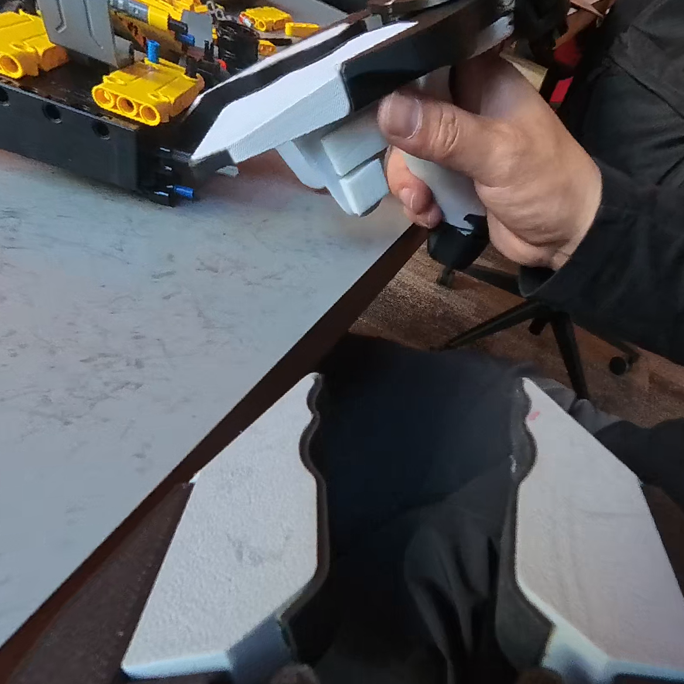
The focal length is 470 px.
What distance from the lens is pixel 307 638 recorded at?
0.067m

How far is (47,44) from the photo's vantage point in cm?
22.9

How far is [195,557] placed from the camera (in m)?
0.077

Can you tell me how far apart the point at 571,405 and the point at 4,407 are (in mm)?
306

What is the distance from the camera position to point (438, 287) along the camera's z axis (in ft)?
4.985

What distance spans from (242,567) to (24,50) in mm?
224

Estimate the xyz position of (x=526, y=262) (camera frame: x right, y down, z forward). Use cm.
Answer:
(11.2, -4.6, 27.7)

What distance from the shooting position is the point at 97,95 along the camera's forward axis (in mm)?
222

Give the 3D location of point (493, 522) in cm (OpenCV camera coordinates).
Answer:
(7.3, 8.6, 20.4)

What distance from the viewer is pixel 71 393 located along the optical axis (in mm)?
159

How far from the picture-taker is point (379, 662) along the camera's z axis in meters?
0.170

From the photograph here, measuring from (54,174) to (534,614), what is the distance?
263mm

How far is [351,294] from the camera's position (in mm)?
233

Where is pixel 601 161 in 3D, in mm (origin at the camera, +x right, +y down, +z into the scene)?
(496, -331, 883)

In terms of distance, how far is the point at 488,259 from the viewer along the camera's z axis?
1629mm
